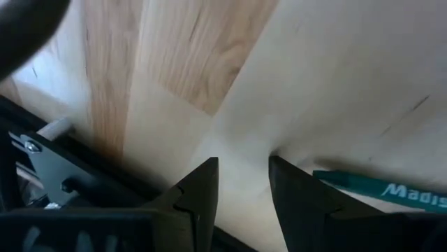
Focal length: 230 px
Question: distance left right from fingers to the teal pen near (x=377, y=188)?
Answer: 51 millimetres to the right to line up with the teal pen near (x=377, y=188).

